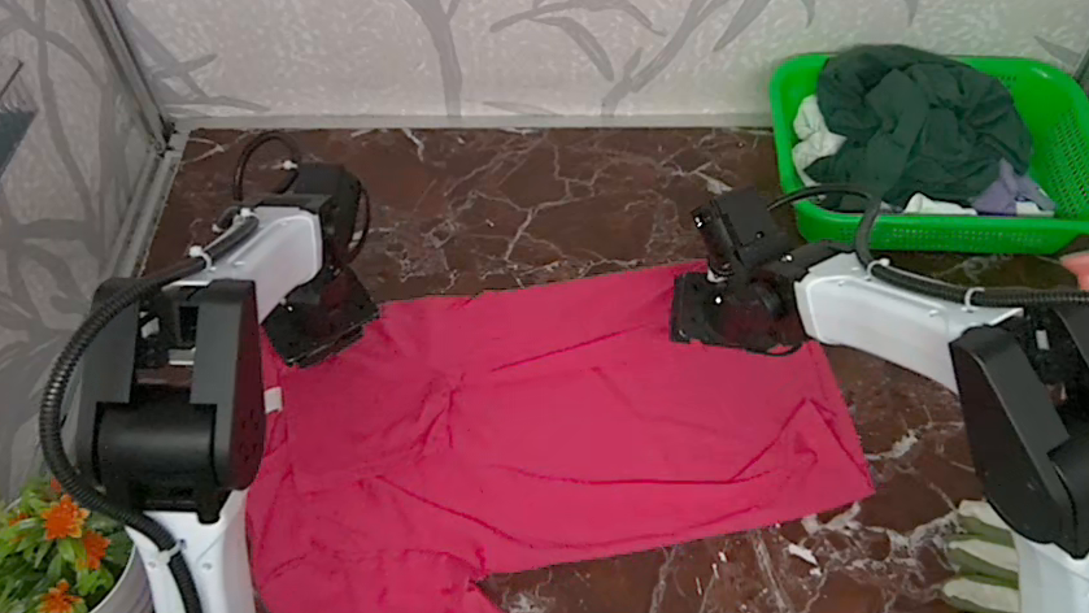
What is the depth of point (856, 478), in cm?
93.4
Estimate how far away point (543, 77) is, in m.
1.232
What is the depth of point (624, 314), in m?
1.055
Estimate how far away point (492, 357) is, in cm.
101.4
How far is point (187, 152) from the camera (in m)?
1.222
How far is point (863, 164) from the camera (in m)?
1.095
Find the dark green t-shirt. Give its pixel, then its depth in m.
(913, 121), 1.065 m
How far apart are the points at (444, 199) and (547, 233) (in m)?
0.136
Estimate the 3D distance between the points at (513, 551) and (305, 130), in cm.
63.3
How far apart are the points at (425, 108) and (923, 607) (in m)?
0.823
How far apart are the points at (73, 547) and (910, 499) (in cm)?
72.7
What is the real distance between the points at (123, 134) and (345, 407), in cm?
51.8
